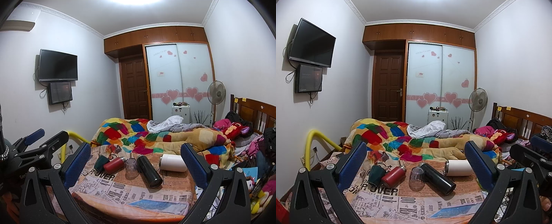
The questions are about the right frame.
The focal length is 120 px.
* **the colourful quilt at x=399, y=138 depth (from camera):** 1102mm
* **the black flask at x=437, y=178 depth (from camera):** 427mm
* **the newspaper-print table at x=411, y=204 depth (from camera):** 345mm
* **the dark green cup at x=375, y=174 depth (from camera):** 436mm
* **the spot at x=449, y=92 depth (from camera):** 2322mm
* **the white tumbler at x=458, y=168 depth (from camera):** 469mm
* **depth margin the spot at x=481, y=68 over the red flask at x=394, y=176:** 1550mm
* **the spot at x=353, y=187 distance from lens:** 393mm
